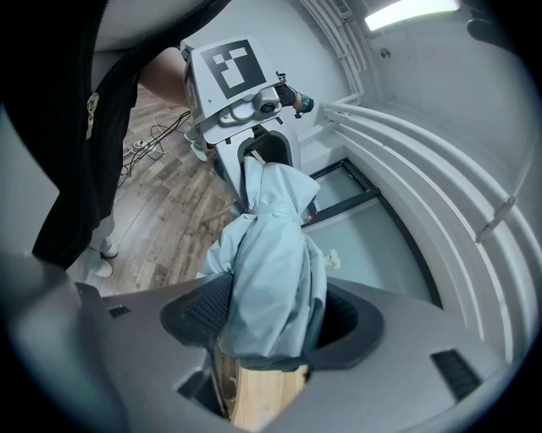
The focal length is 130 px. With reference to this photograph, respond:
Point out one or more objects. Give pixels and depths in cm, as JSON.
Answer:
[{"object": "fabric", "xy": [271, 271], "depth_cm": 8.8}]

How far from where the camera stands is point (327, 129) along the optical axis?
217.7 centimetres

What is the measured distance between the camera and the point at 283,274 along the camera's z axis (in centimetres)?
8.6

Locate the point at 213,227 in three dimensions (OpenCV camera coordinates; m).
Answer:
(-0.641, 0.168, 1.331)

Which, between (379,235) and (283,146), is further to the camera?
(379,235)

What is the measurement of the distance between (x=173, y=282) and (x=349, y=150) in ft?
8.858

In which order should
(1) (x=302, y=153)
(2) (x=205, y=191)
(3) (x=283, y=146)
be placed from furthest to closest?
(1) (x=302, y=153)
(2) (x=205, y=191)
(3) (x=283, y=146)

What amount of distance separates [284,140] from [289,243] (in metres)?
0.138

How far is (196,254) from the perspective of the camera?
1.038 meters

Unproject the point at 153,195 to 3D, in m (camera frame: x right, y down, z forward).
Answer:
(-1.026, -0.142, 0.863)

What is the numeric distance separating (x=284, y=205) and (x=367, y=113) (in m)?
1.774

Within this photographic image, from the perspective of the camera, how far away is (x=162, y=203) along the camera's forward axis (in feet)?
3.010

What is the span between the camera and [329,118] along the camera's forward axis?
2.122m

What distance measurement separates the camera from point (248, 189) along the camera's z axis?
0.136 m

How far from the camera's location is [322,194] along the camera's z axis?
1953 mm

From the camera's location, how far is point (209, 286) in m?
0.073

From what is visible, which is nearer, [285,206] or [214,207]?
[285,206]

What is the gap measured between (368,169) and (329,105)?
1.492m
